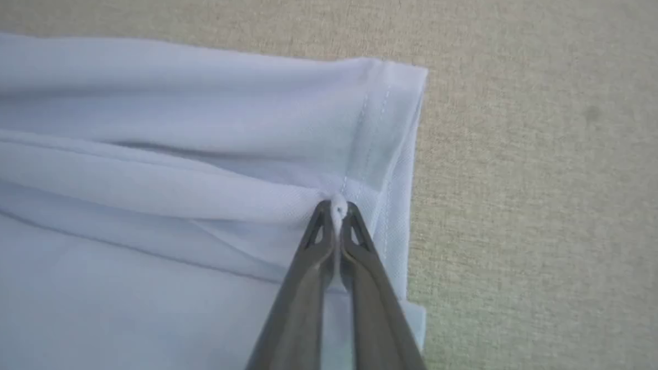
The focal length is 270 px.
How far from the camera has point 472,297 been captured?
0.368 ft

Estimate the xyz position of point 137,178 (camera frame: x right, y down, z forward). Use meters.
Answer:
(-0.079, -0.003, 0.111)

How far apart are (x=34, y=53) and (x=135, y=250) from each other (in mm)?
109

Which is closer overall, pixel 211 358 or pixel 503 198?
pixel 211 358

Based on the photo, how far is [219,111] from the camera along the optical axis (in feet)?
0.394

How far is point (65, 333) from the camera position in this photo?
0.108 m

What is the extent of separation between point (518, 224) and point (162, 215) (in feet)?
0.503

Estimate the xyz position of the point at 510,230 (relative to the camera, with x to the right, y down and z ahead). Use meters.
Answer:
(0.081, 0.020, 0.120)

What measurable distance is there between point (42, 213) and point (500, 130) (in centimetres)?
21.4

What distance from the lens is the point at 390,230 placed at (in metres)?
0.117

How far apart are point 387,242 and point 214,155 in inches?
3.27

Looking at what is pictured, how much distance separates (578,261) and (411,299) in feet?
0.251

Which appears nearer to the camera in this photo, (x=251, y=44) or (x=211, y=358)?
(x=211, y=358)

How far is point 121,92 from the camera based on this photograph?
122 millimetres

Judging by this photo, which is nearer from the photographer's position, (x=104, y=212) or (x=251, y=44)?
(x=104, y=212)

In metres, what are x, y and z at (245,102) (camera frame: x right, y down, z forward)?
(-0.037, -0.037, 0.121)

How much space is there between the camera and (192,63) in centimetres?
12.0

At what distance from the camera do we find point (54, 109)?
4.81 inches

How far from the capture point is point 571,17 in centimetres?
15.3

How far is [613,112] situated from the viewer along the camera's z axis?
0.132m
